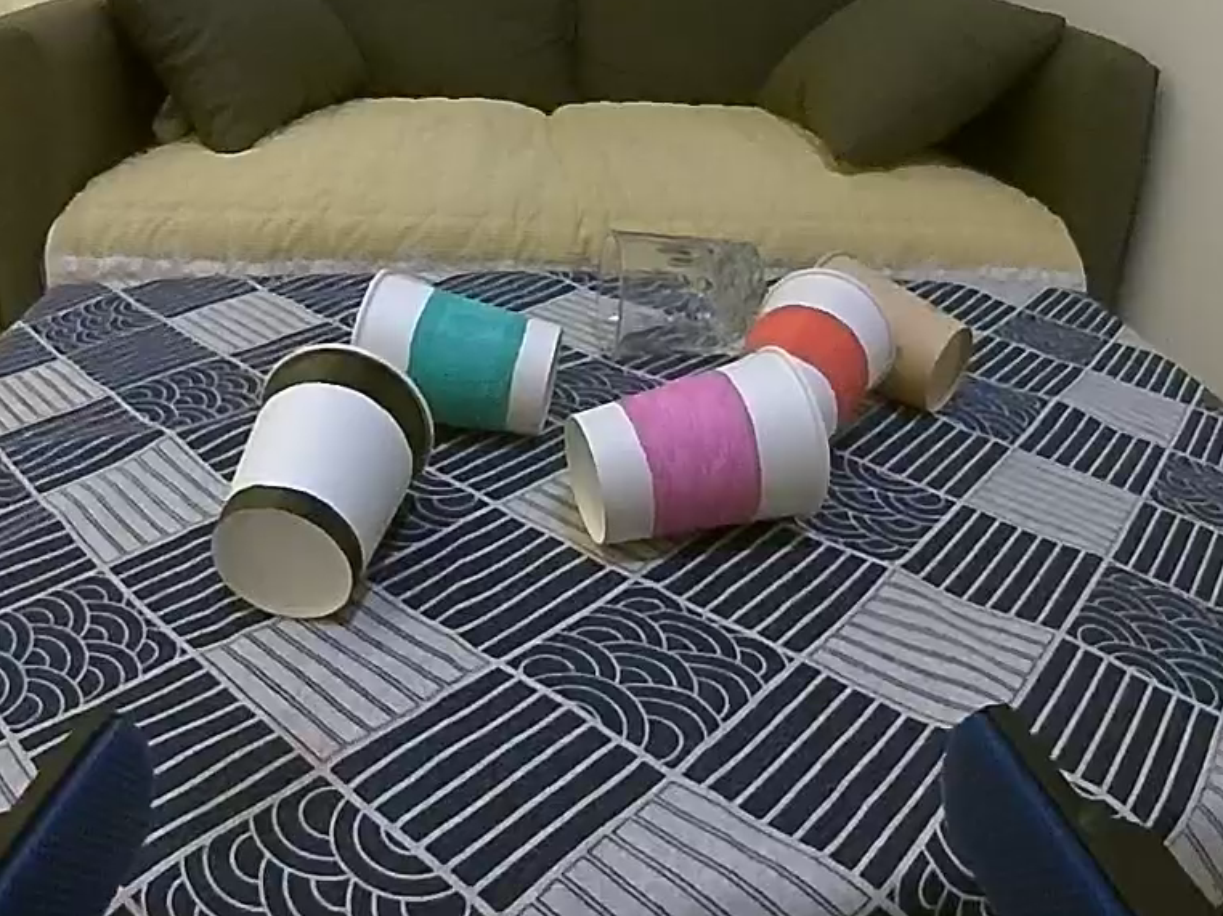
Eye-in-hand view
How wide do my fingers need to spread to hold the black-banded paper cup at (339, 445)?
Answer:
62 mm.
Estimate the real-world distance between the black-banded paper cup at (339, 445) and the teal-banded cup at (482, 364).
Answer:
109 mm.
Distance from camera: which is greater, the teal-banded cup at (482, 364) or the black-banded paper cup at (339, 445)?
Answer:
The teal-banded cup.
